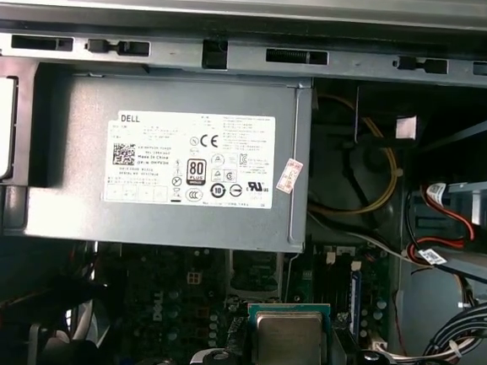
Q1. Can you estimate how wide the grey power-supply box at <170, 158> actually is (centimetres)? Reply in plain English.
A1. Side to side, the width of the grey power-supply box at <170, 158> is about 8.0 centimetres.

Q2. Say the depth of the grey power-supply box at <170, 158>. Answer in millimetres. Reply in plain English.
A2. The grey power-supply box at <170, 158> appears at a camera distance of 154 millimetres.

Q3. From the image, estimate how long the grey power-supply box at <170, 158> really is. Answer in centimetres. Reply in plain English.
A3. End to end, the grey power-supply box at <170, 158> spans about 11.9 centimetres.

